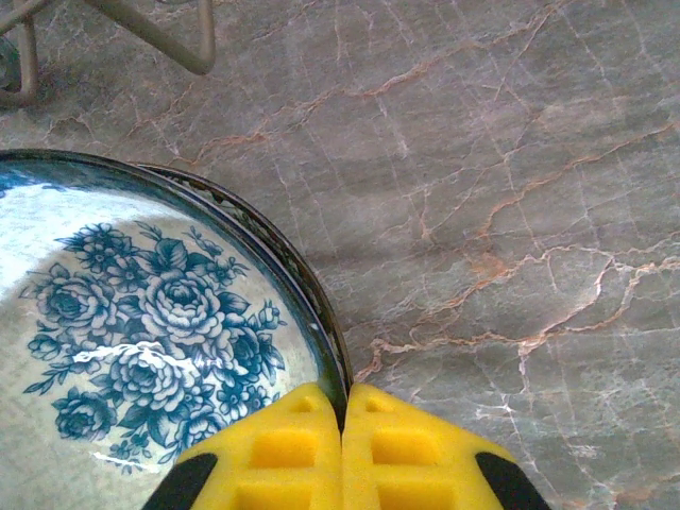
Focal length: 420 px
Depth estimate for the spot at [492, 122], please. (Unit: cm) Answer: Looking through the camera, the spot at [492, 122] is about 13.5 cm away.
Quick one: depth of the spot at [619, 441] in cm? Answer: From the lens, the spot at [619, 441] is about 12.7 cm away.
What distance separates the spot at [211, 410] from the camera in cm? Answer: The range from the camera to the spot at [211, 410] is 13.2 cm.
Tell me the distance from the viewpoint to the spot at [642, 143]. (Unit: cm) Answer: As far as I can tell, the spot at [642, 143] is 12.4 cm from the camera.
